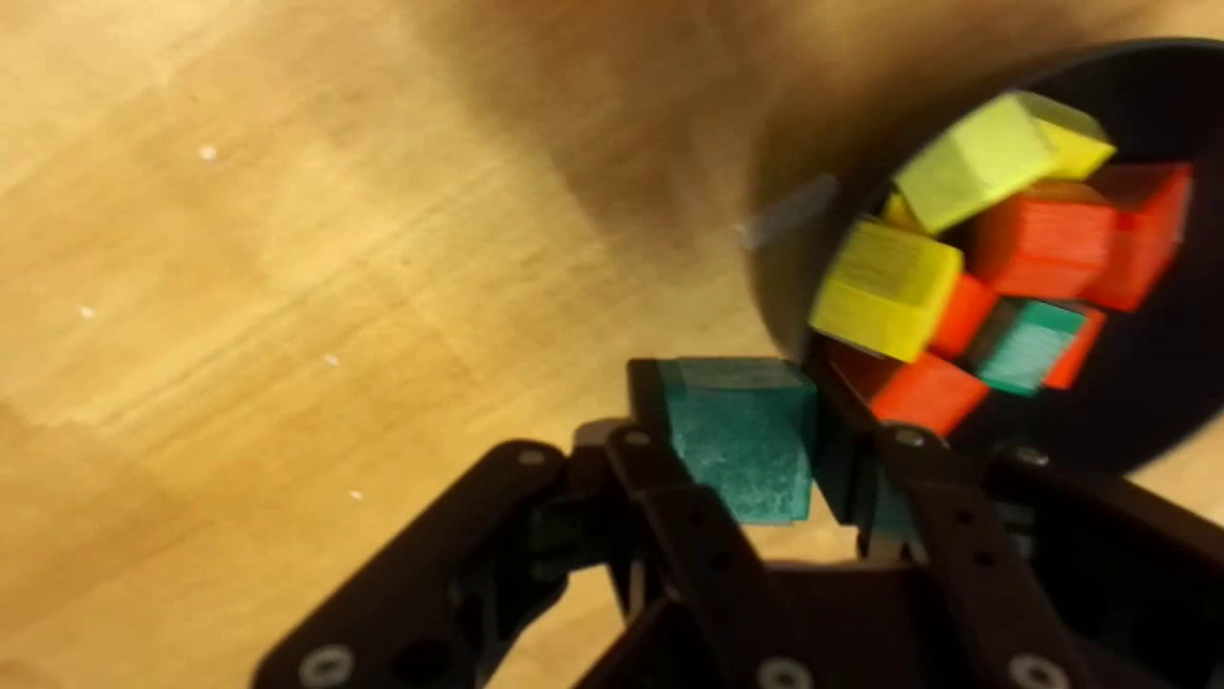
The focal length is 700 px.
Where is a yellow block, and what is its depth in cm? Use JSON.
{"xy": [885, 292], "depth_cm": 22.3}
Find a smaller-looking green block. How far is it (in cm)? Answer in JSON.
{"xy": [1034, 347], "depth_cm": 24.4}
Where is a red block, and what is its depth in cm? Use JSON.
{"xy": [1047, 240], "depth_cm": 22.1}
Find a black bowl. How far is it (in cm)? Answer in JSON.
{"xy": [1162, 105], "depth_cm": 21.2}
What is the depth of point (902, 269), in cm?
22.5
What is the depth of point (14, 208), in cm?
24.3
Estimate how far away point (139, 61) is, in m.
0.223
